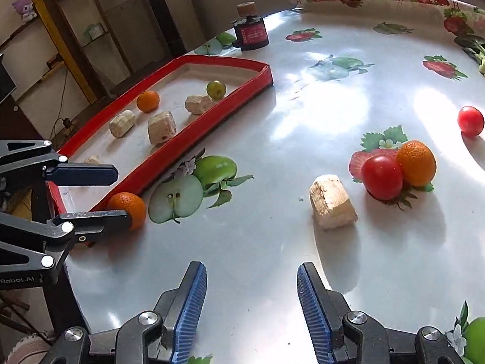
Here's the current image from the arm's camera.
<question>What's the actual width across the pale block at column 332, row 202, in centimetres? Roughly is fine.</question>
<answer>3 cm</answer>
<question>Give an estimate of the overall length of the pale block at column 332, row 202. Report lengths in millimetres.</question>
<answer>37 mm</answer>
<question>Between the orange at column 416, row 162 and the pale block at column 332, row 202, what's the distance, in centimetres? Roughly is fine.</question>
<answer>7 cm</answer>
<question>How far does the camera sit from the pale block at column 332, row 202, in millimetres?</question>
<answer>157 mm</answer>
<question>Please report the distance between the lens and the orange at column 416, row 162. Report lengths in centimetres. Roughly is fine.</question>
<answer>16 cm</answer>
